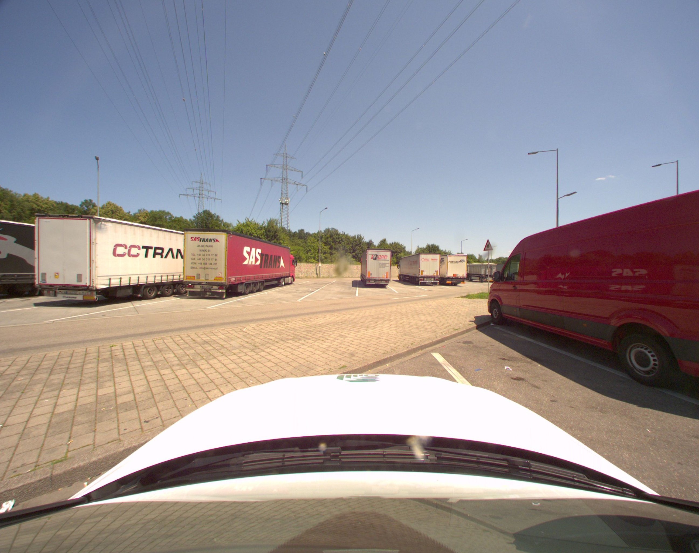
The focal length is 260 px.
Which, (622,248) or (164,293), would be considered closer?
(622,248)

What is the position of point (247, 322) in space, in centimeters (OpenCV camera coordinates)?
(-334, 147, 816)

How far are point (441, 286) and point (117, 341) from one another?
31.0 m

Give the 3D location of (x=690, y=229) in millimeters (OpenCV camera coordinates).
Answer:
(4029, -535, 3135)

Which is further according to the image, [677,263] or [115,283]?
[115,283]

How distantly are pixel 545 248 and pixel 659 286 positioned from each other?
2584 millimetres

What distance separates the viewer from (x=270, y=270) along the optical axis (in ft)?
73.5

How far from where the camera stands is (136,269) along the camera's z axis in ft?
44.7

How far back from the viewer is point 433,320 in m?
7.95

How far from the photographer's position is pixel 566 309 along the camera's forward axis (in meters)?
5.02

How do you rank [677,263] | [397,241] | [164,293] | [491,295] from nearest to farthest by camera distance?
[677,263] < [491,295] < [164,293] < [397,241]

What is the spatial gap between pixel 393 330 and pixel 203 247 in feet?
42.9

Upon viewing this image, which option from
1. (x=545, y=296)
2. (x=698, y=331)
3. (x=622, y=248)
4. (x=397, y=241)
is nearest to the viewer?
(x=698, y=331)

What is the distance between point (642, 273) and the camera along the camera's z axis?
144 inches

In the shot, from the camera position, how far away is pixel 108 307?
12.0m

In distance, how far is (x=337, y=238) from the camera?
2267 inches

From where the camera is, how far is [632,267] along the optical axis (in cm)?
379

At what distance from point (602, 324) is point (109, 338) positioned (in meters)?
10.2

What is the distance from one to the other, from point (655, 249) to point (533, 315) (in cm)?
294

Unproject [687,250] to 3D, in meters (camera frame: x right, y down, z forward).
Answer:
(3.99, -0.28, 3.13)

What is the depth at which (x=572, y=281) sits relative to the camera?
4.91 metres

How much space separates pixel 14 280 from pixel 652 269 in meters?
24.0

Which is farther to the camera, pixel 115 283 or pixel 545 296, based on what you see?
pixel 115 283
